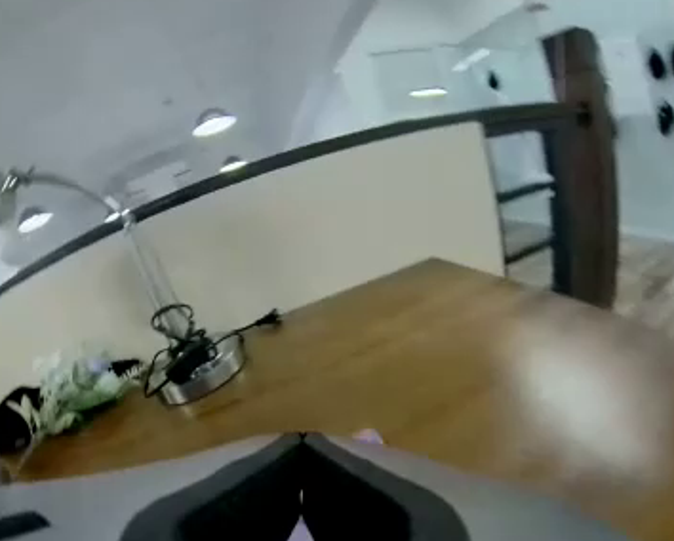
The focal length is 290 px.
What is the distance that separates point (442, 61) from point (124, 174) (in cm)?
451.8

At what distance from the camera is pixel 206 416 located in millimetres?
285

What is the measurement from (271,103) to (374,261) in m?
4.09

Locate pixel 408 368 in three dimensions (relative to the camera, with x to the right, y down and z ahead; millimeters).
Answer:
(74, 98, 278)

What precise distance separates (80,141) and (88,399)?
179.81 inches

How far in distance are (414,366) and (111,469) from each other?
0.35 m

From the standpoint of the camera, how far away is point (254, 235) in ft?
1.59

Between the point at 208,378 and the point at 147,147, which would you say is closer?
the point at 208,378

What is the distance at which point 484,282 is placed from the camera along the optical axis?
0.41m

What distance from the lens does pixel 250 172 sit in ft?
1.57

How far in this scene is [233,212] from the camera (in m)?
0.47

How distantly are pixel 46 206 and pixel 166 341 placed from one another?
5216 mm

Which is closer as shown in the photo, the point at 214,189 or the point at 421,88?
the point at 214,189

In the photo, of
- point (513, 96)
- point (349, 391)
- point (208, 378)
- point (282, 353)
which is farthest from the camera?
point (513, 96)

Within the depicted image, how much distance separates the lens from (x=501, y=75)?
9.113 ft

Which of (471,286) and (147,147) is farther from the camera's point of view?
(147,147)

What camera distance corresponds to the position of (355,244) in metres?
0.54

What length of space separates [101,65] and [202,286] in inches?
145.17

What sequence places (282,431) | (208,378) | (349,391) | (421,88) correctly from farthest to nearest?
(421,88)
(208,378)
(349,391)
(282,431)

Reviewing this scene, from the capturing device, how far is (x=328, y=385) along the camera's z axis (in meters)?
0.29

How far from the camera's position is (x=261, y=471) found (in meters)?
0.07

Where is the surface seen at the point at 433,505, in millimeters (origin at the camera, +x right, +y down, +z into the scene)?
(24, 55, 54)

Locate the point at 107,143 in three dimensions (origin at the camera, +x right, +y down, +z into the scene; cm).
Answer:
(-313.7, -185.5, 313.8)
